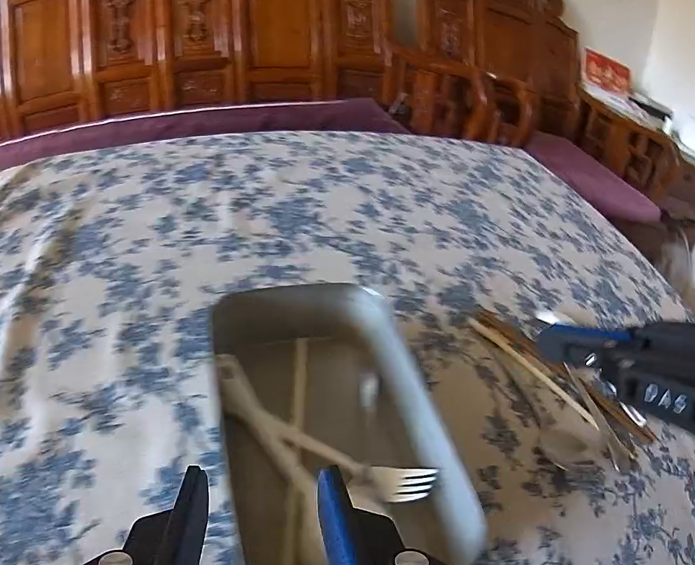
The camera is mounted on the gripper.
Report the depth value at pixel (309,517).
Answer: 9.1 inches
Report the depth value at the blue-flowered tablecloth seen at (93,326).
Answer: 12.8 inches
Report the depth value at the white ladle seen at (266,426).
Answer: 10.4 inches
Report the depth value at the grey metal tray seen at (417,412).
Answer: 10.4 inches
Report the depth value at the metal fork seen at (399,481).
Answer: 9.5 inches
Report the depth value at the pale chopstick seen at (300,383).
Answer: 12.1 inches
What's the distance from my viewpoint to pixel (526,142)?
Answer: 38.1 inches
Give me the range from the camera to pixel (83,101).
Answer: 43.0 inches
